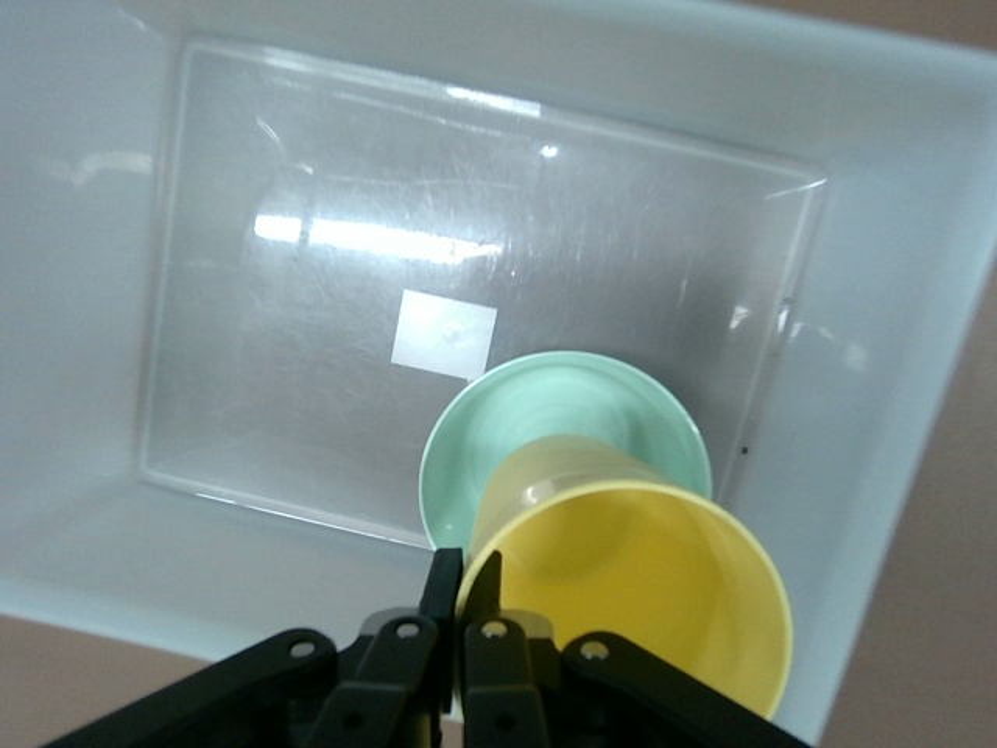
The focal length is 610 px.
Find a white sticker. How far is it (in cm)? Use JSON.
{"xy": [444, 334], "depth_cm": 29.0}
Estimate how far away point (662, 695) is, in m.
0.097
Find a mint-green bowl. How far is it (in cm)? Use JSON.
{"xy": [538, 396], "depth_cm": 24.5}
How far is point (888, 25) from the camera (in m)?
0.257
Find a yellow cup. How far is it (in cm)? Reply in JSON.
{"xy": [611, 549], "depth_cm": 21.1}
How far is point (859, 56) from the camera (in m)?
0.168
